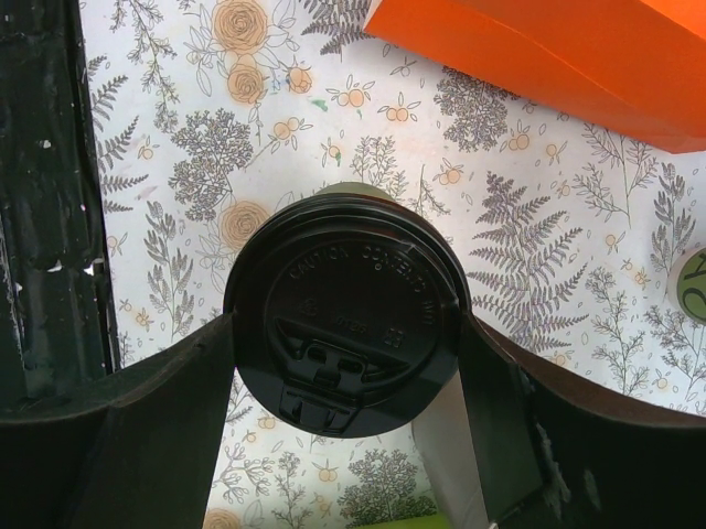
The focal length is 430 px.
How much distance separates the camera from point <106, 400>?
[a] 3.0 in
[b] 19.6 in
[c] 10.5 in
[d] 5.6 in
[a] 3.0 in
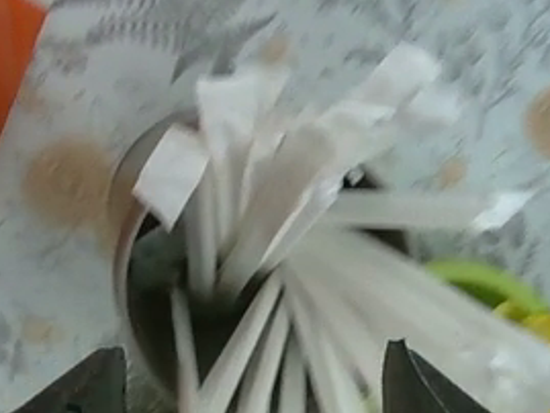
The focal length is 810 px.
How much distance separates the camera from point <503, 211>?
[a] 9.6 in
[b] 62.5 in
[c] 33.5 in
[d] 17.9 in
[a] 9.6 in
